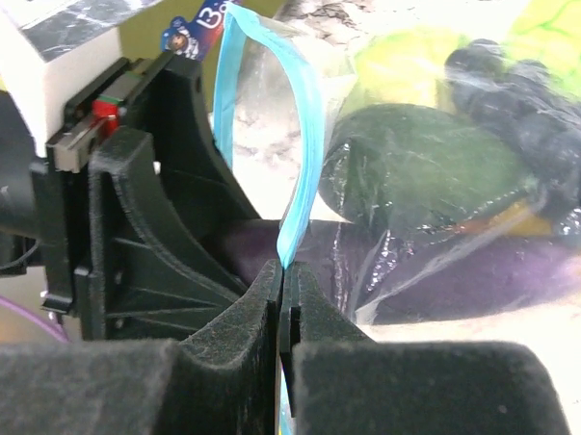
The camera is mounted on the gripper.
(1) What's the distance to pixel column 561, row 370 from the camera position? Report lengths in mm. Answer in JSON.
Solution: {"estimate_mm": 241}
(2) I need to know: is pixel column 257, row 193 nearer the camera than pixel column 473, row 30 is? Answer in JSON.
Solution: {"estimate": false}
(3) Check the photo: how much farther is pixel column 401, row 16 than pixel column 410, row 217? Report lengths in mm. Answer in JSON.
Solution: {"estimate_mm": 113}
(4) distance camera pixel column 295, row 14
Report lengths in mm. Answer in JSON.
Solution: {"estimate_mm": 364}
